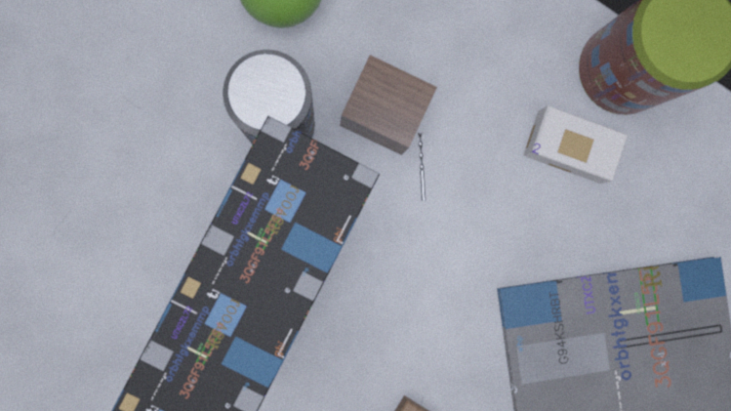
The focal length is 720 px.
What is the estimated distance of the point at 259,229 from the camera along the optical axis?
345mm

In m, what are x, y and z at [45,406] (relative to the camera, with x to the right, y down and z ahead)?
(-0.241, 0.151, 0.544)

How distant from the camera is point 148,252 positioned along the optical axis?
55.3cm

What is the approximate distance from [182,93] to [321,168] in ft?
0.828

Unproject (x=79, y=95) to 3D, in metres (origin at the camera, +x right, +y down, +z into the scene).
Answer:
(-0.219, -0.084, 0.555)

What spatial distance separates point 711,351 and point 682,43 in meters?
0.250

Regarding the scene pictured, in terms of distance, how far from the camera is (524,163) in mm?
572

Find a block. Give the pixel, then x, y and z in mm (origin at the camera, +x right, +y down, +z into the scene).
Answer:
[386,105], at (15, -71, 515)

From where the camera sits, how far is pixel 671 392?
55.9 centimetres

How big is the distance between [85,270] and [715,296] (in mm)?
491

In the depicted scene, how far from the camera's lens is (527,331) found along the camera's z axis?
1.821ft

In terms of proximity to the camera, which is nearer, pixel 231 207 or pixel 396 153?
pixel 231 207

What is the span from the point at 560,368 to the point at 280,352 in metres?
0.291

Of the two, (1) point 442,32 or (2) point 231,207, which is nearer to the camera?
(2) point 231,207

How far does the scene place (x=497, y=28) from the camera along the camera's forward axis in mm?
575

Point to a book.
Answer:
(619, 350)

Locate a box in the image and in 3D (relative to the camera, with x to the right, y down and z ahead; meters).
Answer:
(245, 294), at (-0.057, 0.042, 0.344)

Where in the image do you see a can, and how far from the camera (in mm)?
(661,48), 468 mm

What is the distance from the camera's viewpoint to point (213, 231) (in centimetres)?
34.4

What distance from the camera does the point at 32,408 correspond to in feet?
1.784
